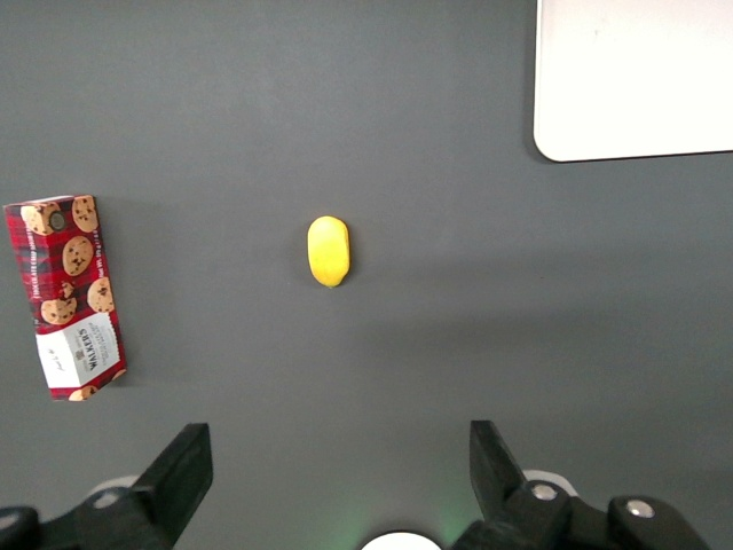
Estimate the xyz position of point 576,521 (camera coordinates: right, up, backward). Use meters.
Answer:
(0.046, -0.054, -0.099)

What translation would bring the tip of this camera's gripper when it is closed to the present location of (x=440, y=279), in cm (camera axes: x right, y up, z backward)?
(10.2, 5.5, -40.3)

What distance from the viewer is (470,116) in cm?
52.2

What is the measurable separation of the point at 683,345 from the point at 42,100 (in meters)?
0.849

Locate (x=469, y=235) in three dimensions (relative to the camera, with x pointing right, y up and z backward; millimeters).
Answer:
(124, 57, -553)

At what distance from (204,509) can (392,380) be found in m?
0.353

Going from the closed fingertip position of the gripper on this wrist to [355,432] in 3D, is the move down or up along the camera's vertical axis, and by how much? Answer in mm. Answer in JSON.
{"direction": "down", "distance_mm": 160}

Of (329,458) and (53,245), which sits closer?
(53,245)

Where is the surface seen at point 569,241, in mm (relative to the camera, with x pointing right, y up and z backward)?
(249, 50, -551)

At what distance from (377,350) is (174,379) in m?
0.280

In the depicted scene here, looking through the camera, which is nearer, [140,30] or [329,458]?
[140,30]

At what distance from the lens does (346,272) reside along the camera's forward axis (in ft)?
1.755

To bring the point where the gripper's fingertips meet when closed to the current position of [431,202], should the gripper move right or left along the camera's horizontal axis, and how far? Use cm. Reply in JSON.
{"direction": "right", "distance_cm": 8.7}

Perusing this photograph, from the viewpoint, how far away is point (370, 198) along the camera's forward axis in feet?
1.778

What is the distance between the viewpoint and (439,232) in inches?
21.80

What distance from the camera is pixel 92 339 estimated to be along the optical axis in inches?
21.33

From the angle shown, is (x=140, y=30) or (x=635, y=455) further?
(x=635, y=455)

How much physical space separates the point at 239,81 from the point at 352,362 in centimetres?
37.1

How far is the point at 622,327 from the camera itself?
57.7 centimetres

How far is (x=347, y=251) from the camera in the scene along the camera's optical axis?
0.523m

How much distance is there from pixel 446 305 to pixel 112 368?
43.9cm

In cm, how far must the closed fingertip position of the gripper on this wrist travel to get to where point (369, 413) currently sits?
47.0

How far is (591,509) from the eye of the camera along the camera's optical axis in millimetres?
105

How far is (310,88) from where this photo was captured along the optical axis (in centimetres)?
51.1

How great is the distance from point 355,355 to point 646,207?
407 millimetres
